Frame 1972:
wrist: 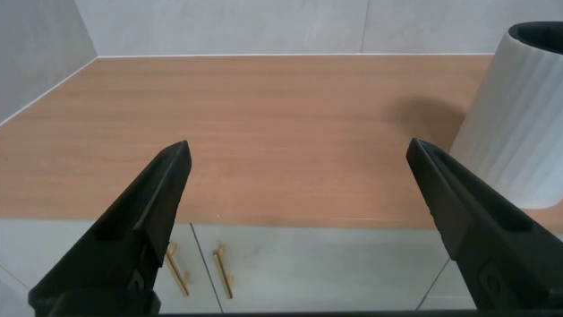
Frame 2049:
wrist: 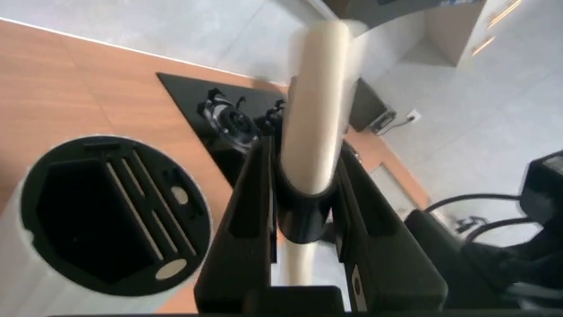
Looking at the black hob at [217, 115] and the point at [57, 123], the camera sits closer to the point at [57, 123].
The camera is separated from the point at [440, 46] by 164 centimetres.
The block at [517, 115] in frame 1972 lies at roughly 33 centimetres from the camera.
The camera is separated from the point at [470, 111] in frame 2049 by 167 centimetres.
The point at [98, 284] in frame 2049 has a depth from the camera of 17 centimetres.
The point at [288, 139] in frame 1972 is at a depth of 51 centimetres.
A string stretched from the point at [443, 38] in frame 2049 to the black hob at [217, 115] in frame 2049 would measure 138 centimetres.
